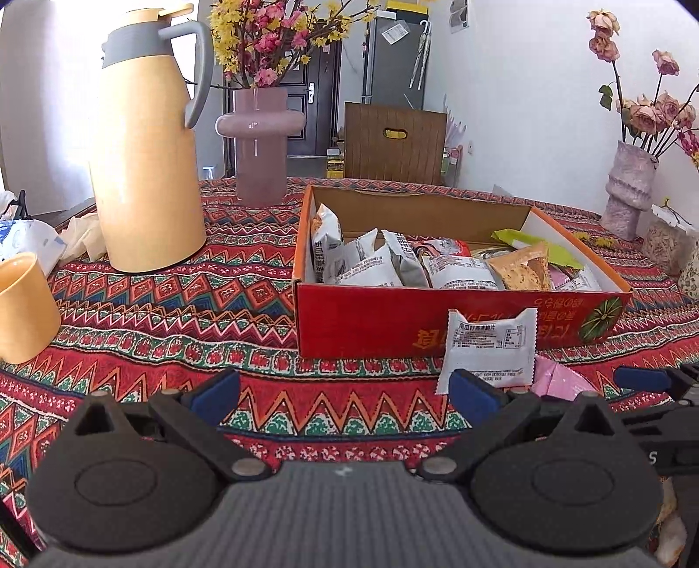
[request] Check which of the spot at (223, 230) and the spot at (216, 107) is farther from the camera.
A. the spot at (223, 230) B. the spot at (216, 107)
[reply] B. the spot at (216, 107)
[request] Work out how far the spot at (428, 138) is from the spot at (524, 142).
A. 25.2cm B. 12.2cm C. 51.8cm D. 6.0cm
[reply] C. 51.8cm
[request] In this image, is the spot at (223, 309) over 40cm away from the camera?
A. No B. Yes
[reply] A. No
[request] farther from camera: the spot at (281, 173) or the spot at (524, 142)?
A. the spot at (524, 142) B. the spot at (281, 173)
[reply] A. the spot at (524, 142)
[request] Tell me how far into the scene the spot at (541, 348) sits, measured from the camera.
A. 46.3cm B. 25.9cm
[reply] B. 25.9cm
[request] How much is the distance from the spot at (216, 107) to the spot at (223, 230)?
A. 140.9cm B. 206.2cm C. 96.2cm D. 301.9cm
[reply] D. 301.9cm
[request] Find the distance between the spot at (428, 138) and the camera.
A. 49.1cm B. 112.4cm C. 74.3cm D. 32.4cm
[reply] B. 112.4cm
